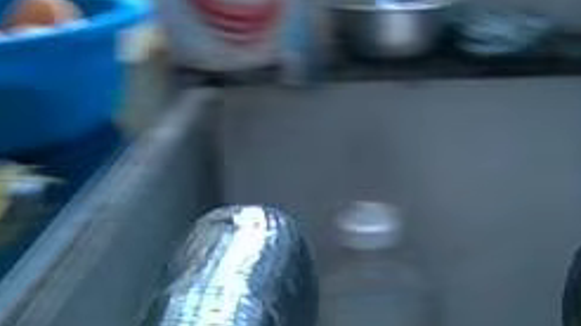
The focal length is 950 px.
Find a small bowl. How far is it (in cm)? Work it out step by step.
Pixel: (388, 24)
Edge pixels: (338, 28), (451, 17)
Span in the image = √((451 - 338)² + (28 - 17)²) = 114 px
Real span ≈ 6.6 cm
Distance from the camera = focal length · real span / span in the image = 950 · 6.6 / 114 = 55.0 cm
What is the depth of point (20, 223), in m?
0.343
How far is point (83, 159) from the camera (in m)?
0.410
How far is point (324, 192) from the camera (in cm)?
57.9
